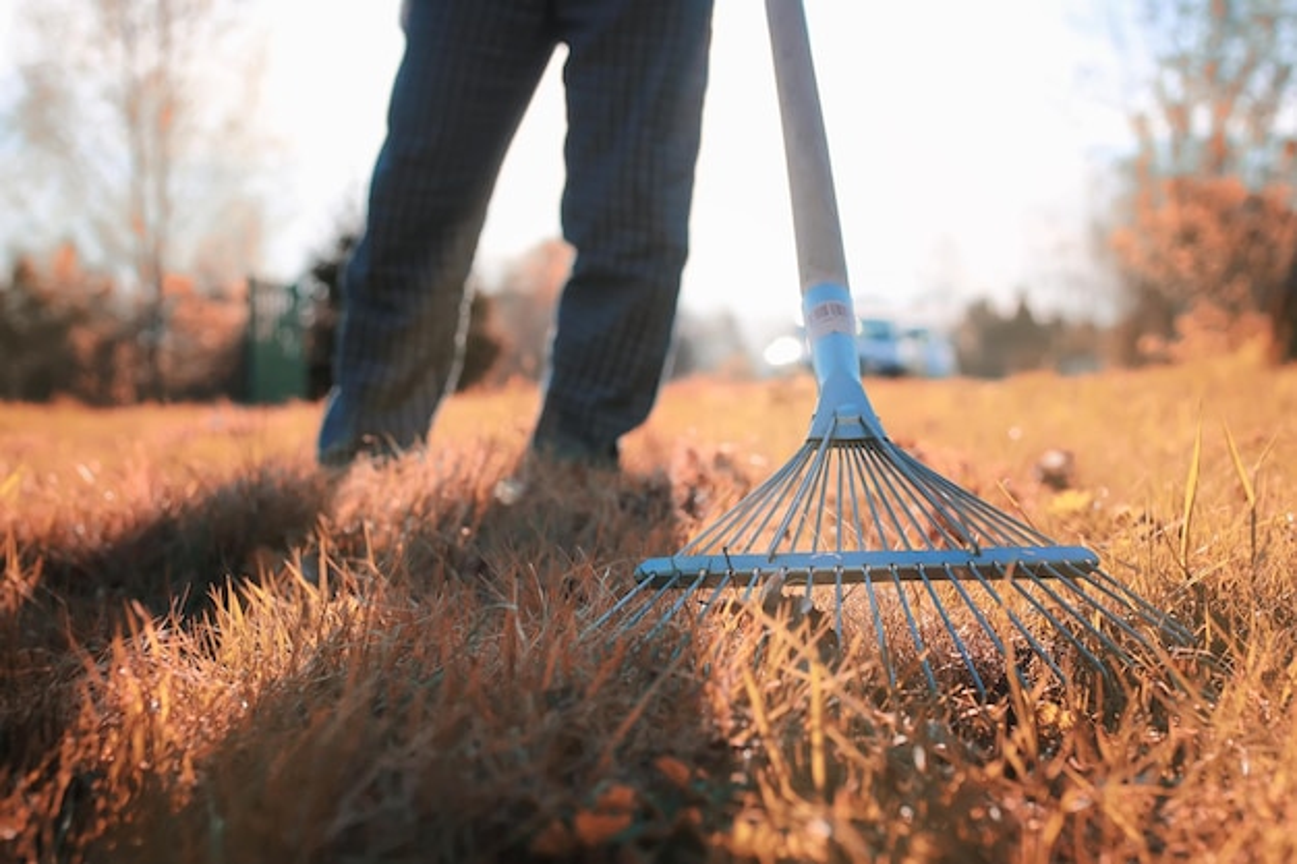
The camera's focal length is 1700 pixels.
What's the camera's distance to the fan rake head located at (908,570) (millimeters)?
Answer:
I'd estimate 1221 millimeters.
